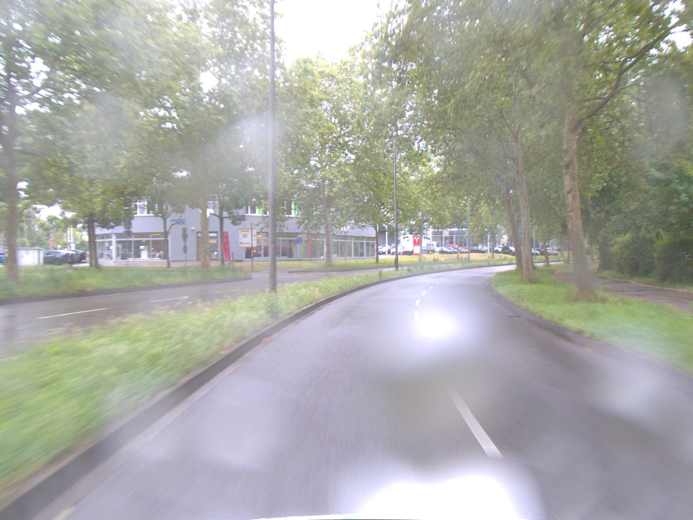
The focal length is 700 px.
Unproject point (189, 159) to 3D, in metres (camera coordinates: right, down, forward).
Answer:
(-8.30, -5.09, 37.28)

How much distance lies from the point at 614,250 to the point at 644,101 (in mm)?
27544

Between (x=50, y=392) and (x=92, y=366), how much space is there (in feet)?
3.64

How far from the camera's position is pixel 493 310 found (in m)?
22.0

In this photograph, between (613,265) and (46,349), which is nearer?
(46,349)

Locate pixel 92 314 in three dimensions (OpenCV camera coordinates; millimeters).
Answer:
(-6525, 1330, 18090)

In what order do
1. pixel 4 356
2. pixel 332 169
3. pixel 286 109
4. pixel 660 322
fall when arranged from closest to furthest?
pixel 4 356 < pixel 660 322 < pixel 286 109 < pixel 332 169

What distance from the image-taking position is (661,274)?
3652 centimetres

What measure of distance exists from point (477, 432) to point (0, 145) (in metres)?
27.2

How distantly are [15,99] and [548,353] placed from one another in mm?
18607

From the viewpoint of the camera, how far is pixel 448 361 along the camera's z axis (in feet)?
35.0

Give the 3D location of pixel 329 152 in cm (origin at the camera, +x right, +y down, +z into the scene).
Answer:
(-150, -890, 6099)

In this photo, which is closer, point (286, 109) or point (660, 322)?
point (660, 322)

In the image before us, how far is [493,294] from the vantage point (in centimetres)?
3166

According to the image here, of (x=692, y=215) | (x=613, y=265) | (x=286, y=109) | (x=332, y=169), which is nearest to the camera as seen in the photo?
(x=692, y=215)

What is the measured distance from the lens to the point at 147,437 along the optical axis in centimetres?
608

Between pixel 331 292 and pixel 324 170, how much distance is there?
35.2 metres

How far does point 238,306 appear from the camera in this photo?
618 inches

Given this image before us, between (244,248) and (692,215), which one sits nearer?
(692,215)

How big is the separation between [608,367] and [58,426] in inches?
318

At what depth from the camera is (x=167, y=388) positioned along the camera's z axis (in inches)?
286

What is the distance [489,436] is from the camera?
244 inches

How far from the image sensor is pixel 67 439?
490 cm
